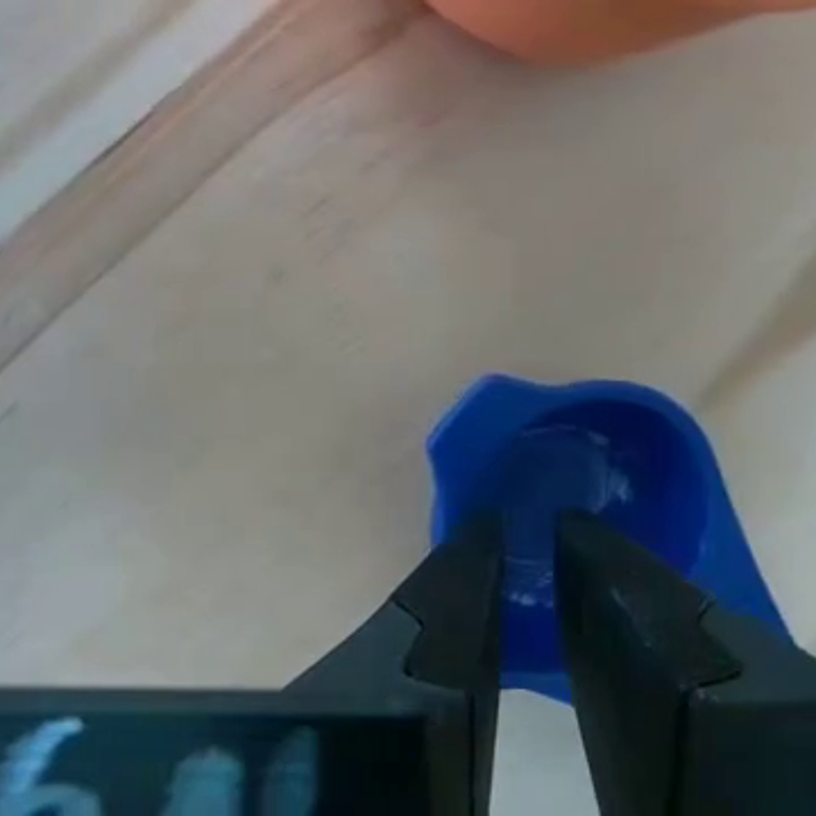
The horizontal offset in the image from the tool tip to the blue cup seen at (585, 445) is 1 centimeter right.
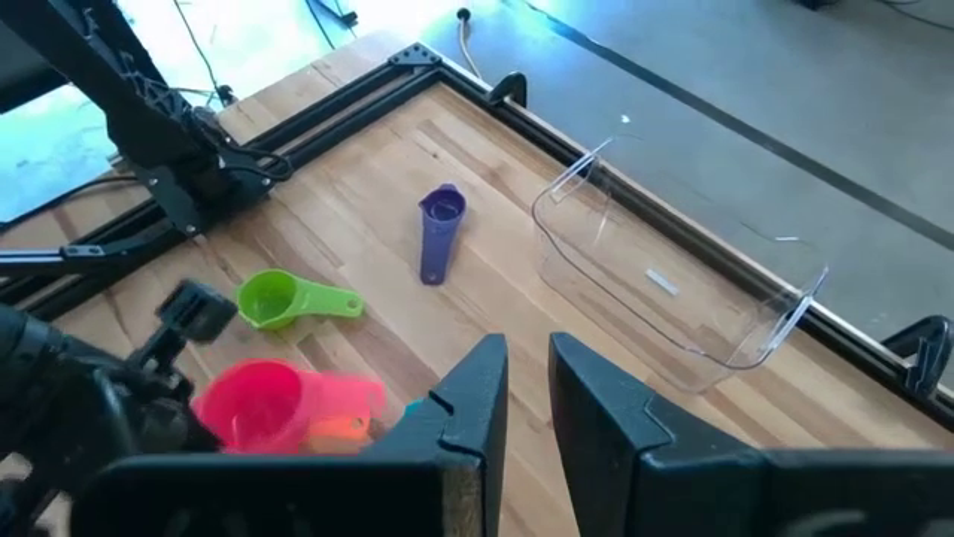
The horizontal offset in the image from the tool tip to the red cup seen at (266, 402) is 23 centimeters left.
